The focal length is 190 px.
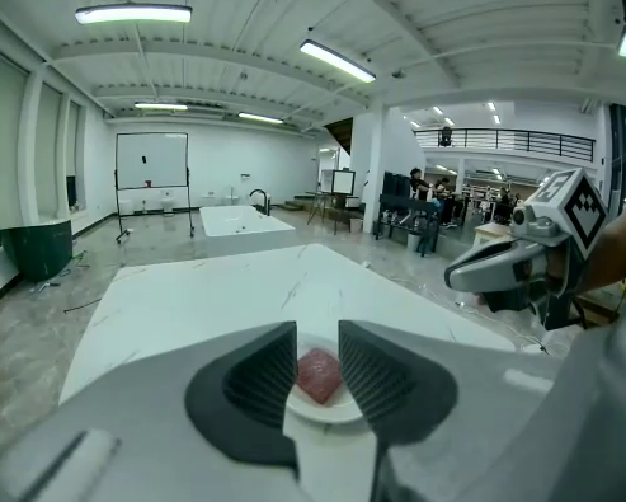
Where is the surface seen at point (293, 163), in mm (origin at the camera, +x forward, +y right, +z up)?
(5580, -606, 2743)

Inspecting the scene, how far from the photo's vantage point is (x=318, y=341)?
0.315m

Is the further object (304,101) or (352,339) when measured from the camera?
(304,101)

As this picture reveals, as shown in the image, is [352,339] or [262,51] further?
[262,51]

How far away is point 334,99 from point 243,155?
9.891 feet

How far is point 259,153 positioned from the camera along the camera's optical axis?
512.4 centimetres

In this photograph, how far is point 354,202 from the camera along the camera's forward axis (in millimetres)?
4544

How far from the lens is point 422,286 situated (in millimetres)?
2014

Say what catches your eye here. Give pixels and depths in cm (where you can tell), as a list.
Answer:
- plate (334, 414)
- meat (319, 374): 24.9 cm

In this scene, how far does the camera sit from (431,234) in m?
2.867

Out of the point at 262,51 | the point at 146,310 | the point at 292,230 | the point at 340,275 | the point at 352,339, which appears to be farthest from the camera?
the point at 262,51

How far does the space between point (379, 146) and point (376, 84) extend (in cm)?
123.3

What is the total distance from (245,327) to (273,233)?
1.339 m

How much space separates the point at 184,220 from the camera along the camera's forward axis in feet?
13.346

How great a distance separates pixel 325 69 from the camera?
2.405m

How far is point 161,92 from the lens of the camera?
8.611 feet

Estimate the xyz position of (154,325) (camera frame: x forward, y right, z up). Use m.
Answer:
(0.292, -0.293, -0.148)

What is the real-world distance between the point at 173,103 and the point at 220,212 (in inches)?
142.11
